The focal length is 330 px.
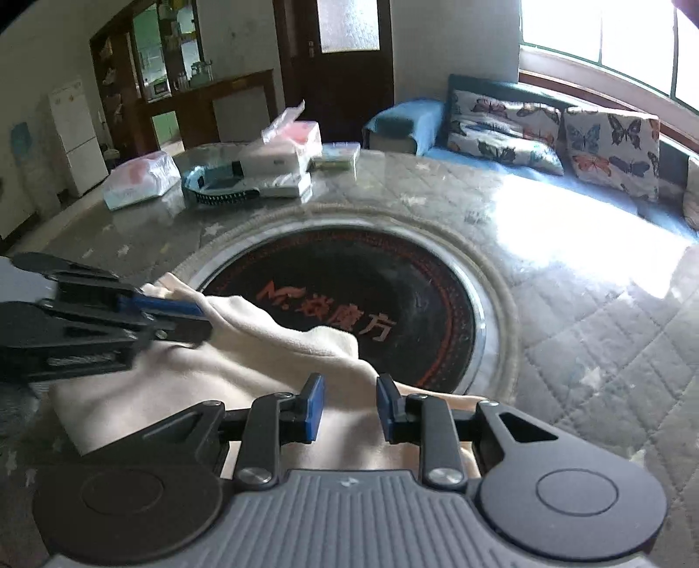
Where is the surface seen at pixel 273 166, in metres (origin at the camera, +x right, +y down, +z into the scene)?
(-0.103, -0.186, 0.408)

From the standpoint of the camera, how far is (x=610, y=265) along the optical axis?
26.1 cm

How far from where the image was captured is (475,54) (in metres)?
1.392

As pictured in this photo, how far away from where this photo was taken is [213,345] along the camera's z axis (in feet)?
0.684

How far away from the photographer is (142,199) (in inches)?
17.65

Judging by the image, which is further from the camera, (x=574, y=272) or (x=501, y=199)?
(x=501, y=199)

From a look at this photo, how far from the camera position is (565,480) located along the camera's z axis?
4.7 cm

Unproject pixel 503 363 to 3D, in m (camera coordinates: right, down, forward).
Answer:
(0.104, 0.041, 0.199)

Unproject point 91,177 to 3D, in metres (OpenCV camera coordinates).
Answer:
(-3.170, -1.544, 2.840)

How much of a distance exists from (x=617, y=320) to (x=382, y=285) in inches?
8.46

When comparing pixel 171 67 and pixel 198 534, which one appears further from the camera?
pixel 171 67

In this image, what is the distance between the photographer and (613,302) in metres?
0.225

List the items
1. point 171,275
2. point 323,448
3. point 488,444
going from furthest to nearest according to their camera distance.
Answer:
point 171,275 > point 323,448 > point 488,444

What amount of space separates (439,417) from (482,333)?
157 millimetres

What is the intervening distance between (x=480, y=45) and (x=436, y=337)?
2.025m

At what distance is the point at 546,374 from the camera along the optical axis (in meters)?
0.186

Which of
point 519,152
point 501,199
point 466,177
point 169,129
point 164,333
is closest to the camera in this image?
point 164,333

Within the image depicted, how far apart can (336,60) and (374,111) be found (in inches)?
20.73

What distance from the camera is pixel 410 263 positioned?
283mm

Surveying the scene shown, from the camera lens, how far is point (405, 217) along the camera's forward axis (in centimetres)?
33.7

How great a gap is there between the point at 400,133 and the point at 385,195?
97.9cm

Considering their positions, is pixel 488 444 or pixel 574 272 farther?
pixel 574 272

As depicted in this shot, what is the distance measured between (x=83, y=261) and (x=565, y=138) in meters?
1.999
